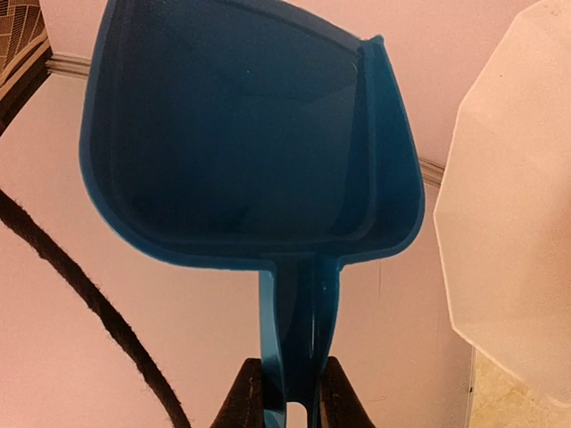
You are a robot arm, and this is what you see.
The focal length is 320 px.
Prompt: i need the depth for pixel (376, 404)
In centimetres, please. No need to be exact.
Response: That's 41 centimeters.

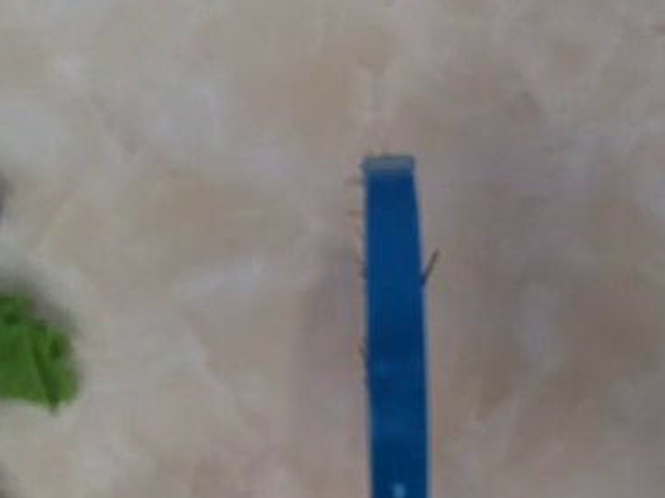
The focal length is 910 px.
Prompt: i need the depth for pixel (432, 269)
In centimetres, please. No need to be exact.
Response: That's 24 centimeters.

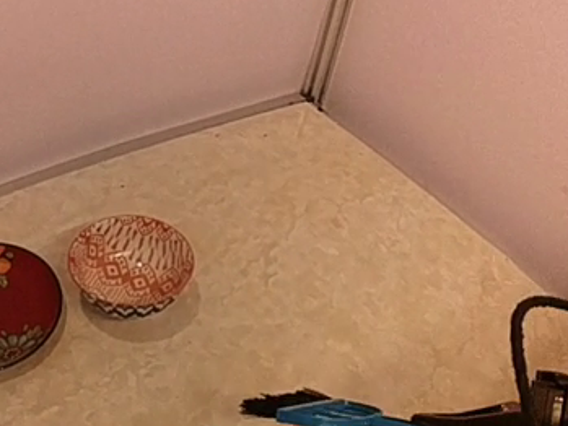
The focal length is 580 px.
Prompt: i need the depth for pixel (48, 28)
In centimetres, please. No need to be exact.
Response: That's 57 centimeters.

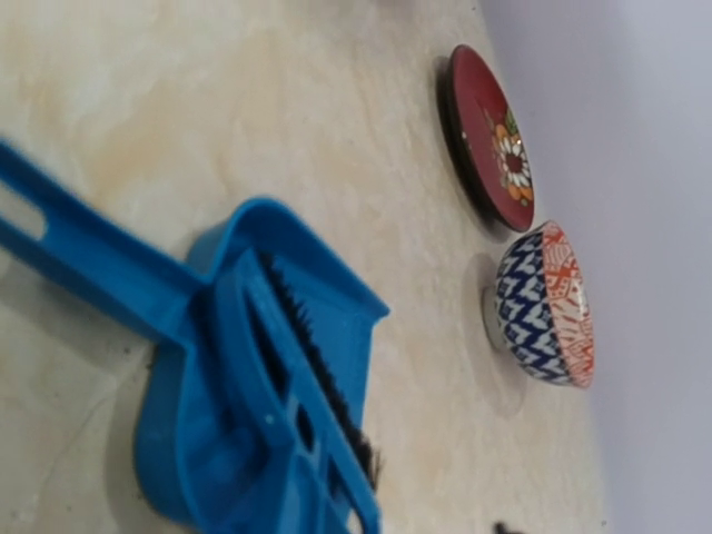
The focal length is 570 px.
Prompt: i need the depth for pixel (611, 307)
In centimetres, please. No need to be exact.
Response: That's 58 centimeters.

